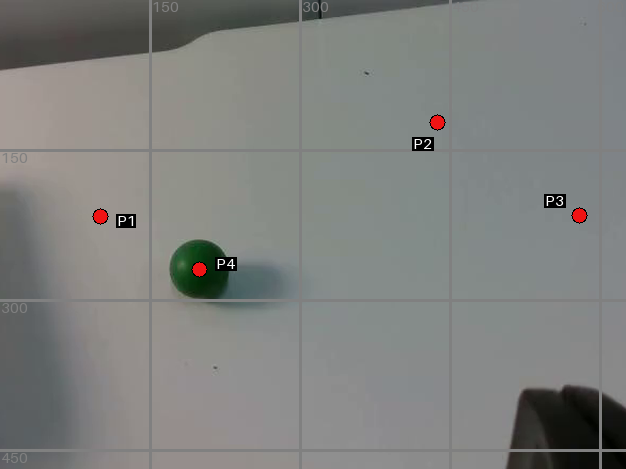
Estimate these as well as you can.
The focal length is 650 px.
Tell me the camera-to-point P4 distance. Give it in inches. 17.8 inches
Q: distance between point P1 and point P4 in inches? 5.6 inches
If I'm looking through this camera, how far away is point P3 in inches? 20.6 inches
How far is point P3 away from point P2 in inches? 6.3 inches
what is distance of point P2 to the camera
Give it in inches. 24.2 inches
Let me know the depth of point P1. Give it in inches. 21.6 inches
